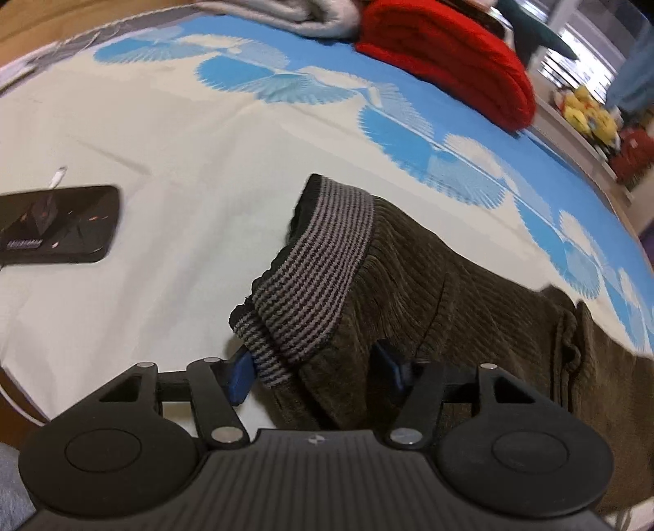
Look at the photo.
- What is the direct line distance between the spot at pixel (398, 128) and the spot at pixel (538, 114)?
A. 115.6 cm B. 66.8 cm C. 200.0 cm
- A.
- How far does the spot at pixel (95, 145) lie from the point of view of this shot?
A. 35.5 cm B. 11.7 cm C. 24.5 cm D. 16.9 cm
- C.
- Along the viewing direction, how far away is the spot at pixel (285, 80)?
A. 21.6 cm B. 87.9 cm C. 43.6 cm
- C.
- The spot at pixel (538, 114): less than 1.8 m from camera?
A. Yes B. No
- A.
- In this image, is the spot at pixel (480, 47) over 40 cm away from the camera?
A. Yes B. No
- A.
